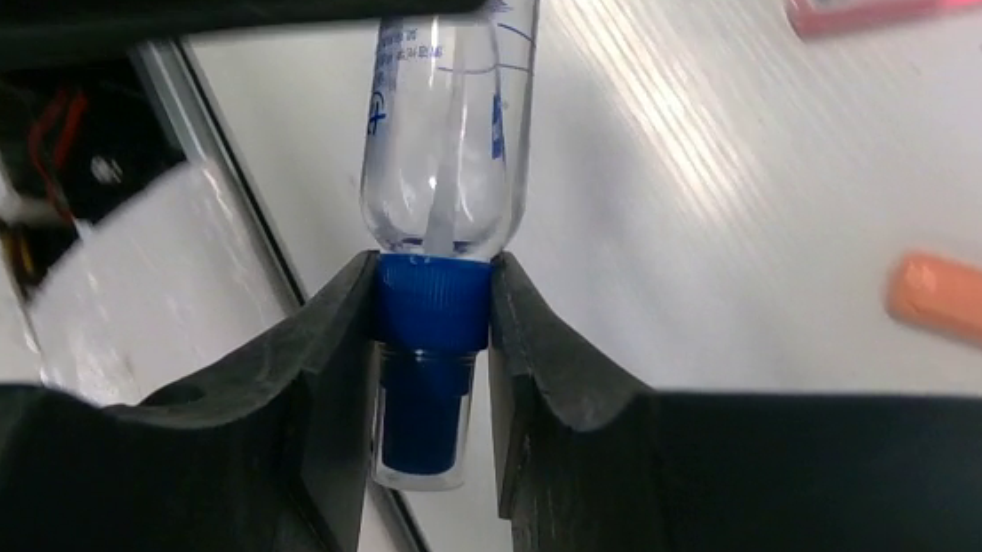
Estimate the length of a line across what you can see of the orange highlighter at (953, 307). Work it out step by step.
Actual span ≈ 2.3 cm
Endpoints: (946, 333), (967, 265)
Span in pixels = √((967 - 946)² + (333 - 265)²) = 71 px
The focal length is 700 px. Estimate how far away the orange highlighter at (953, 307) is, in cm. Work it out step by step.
Distance from the camera = focal length × actual span / span in pixels = 700 × 2.3 / 71 = 22.7 cm
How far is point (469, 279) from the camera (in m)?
0.121
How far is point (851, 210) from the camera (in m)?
0.251
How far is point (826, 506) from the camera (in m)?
0.030
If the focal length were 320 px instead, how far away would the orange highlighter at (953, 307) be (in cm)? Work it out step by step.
Distance from the camera = focal length × actual span / span in pixels = 320 × 2.3 / 71 = 10.4 cm
